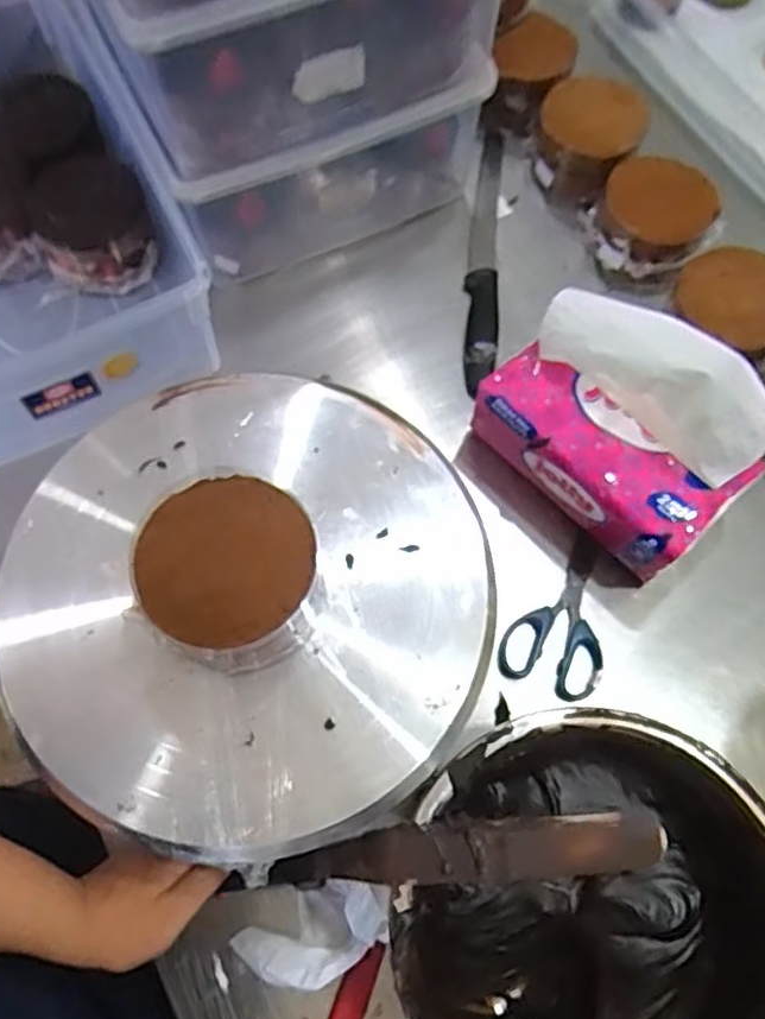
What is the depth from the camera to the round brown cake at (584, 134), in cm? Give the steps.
Edges: (587, 74), (587, 209)
Actual size parallel to the image plane: about 12.8 cm
Size in the image = 209 - 74 = 135 px
Focal length: about 740 px
Distance from the camera = focal length * actual size / size in the image = 740 * 12.8 / 135 = 70.2 cm
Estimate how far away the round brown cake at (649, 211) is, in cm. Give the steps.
Edges: (591, 217), (720, 216)
Actual size parallel to the image plane: about 11.7 cm
Size in the image = sqrt((720 - 591)^2 + (217 - 216)^2) = 129 px
Distance from the camera = focal length * actual size / size in the image = 740 * 11.7 / 129 = 67.1 cm
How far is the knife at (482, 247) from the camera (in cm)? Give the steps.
Edges: (484, 132), (477, 394)
Actual size parallel to the image plane: about 24.3 cm
Size in the image = sqrt((484 - 477)^2 + (394 - 132)^2) = 262 px
Distance from the camera = focal length * actual size / size in the image = 740 * 24.3 / 262 = 68.6 cm
